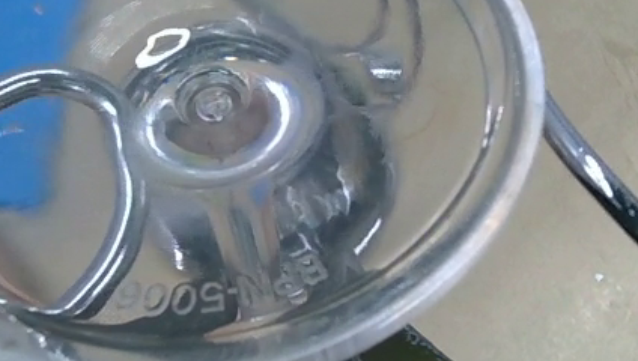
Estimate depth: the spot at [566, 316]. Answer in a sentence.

The z-distance from the camera to the spot at [566, 316] is 41.7 centimeters.

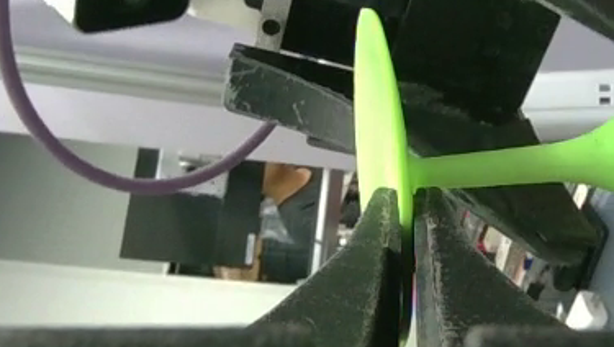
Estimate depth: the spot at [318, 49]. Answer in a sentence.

The z-distance from the camera to the spot at [318, 49] is 24.5 centimeters.

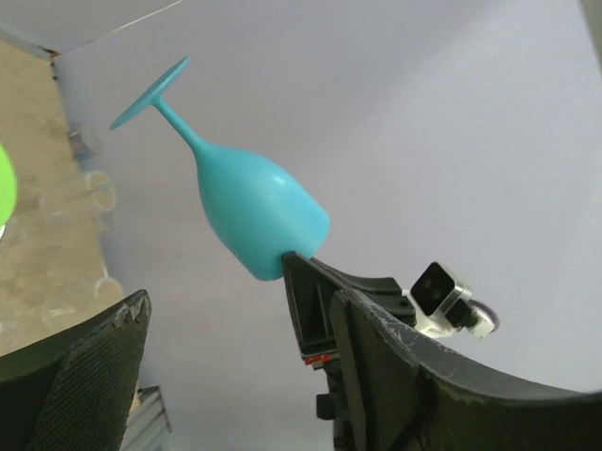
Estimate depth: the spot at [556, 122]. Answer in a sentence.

The z-distance from the camera to the spot at [556, 122] is 67.7 centimeters.

